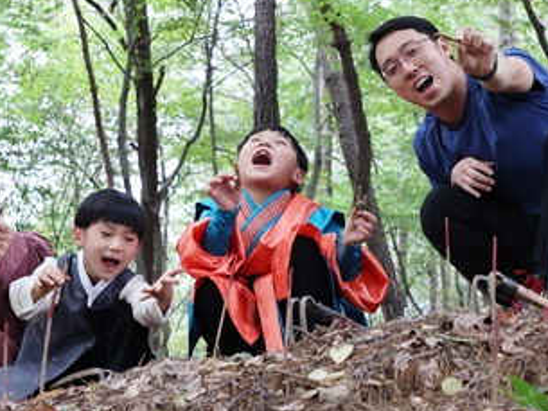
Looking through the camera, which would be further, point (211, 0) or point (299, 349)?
point (211, 0)

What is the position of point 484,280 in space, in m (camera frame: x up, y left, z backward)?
(-0.28, -0.77, -3.22)

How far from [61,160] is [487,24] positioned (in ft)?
39.7

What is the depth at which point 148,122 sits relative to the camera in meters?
8.93

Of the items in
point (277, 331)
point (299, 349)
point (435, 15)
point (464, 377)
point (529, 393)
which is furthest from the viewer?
point (435, 15)

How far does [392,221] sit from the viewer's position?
637 inches

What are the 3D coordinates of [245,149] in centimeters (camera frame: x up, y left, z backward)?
(28, 15, -443)

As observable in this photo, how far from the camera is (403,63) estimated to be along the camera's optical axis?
364 cm

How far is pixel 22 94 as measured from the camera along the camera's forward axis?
49.0ft

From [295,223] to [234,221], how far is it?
30cm

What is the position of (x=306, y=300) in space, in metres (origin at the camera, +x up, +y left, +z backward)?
(-0.41, -0.14, -3.73)

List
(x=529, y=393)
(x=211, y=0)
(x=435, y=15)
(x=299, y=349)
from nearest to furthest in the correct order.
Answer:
1. (x=529, y=393)
2. (x=299, y=349)
3. (x=211, y=0)
4. (x=435, y=15)

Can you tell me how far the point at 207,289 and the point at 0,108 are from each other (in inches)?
505

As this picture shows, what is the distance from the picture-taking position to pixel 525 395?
2.27m

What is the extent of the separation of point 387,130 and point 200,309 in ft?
51.5

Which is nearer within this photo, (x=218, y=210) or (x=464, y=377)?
(x=464, y=377)

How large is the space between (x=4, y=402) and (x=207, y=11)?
925 cm

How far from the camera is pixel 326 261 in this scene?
4.34 meters

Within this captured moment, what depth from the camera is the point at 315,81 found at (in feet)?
51.1

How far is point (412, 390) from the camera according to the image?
2704 mm

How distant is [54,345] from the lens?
3916mm

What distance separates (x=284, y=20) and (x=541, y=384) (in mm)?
9596

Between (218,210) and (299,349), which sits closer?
(299,349)
